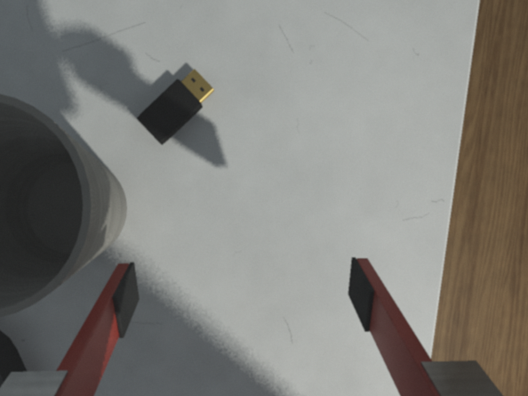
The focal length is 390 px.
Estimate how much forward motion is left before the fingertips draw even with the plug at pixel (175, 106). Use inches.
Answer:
around 3.4 in
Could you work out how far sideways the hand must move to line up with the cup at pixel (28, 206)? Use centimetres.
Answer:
left 12.4 cm
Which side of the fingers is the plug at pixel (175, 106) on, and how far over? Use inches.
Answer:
left 1.5 in
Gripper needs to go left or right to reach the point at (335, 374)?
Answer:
right
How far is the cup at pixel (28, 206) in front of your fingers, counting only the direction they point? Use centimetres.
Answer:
around 7.0 cm
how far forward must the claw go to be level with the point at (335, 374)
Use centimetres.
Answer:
around 3.4 cm
